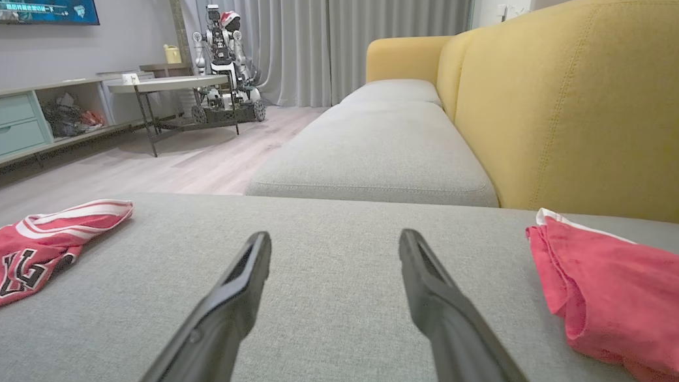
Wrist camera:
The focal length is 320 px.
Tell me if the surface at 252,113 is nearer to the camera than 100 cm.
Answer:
No.
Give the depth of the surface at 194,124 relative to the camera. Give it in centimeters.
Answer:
271.7
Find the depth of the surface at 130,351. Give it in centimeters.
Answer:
25.2
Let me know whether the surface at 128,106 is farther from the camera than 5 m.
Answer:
No.
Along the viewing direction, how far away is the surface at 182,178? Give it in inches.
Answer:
66.3
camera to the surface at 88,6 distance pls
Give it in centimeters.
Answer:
220.8
